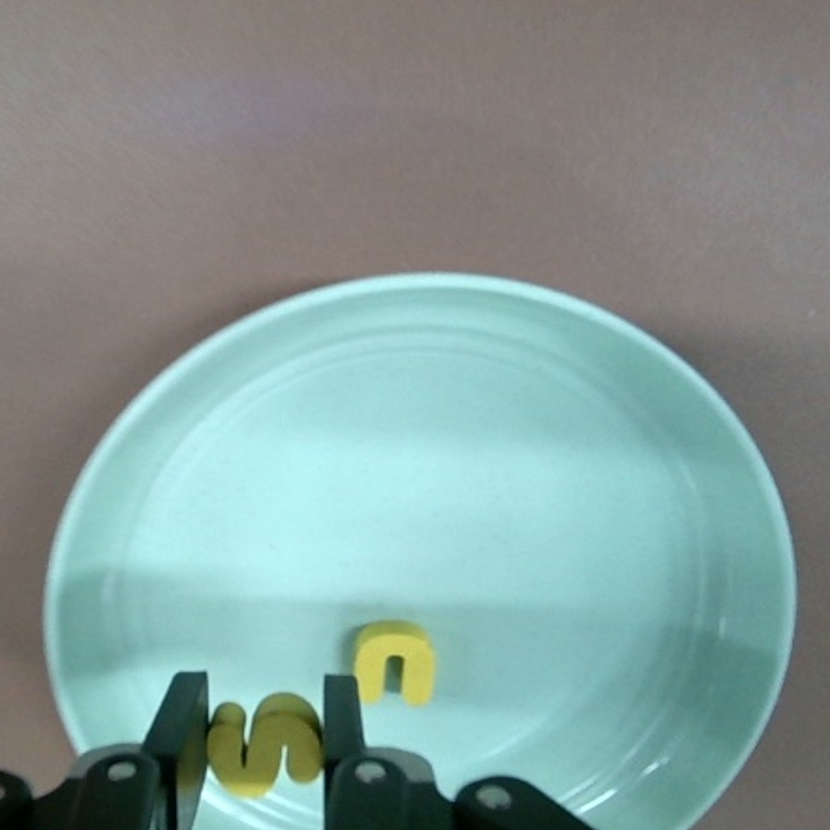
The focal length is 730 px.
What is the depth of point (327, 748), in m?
0.128
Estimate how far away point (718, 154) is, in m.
0.181
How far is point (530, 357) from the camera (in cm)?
18.6
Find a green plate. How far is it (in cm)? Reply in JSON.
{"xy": [472, 459], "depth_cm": 20.0}
